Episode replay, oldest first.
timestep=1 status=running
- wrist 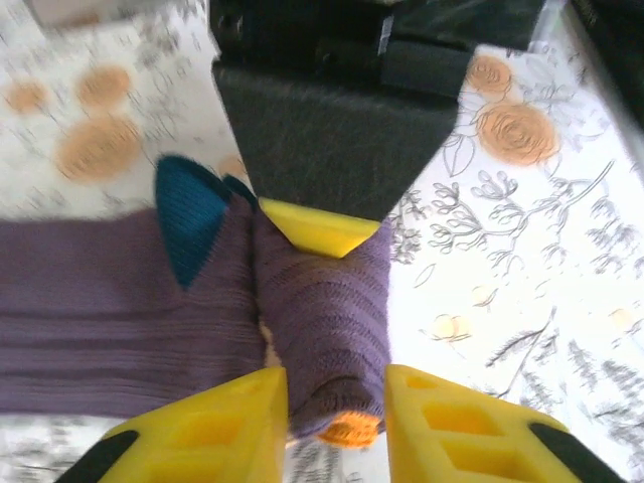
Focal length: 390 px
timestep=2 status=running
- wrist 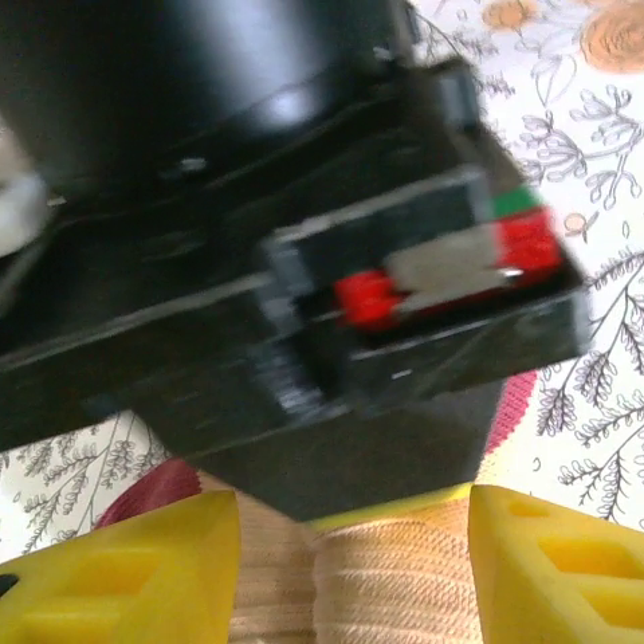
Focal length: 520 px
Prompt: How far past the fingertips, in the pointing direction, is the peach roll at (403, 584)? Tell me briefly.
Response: Estimated 1.1 cm.

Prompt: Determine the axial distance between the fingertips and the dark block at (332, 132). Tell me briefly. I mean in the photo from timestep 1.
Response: 2.5 cm more.

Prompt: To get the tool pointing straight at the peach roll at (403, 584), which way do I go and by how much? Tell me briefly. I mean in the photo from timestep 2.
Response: 1.2 cm to the right and 3.3 cm down, then it's aligned.

